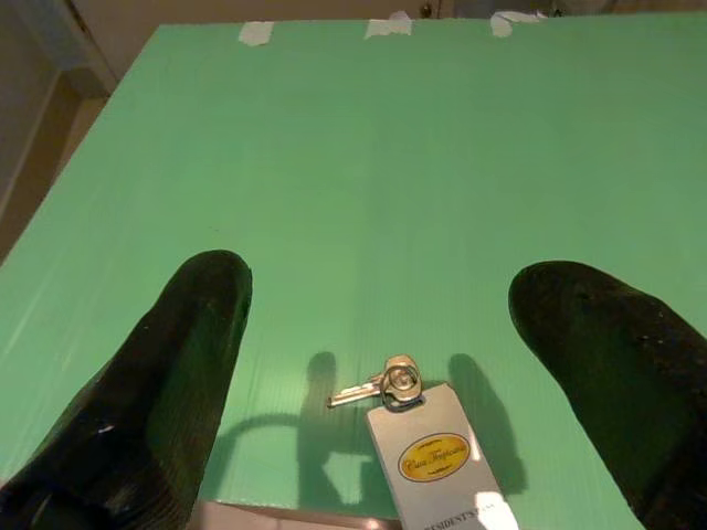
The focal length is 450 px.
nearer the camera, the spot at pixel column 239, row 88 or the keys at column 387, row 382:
keys at column 387, row 382
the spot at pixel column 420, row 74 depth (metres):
0.395
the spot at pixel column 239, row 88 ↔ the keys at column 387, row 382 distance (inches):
12.0
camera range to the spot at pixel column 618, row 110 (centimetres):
34.4
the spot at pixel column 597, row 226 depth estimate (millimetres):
283
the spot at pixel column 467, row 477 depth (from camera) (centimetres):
19.8
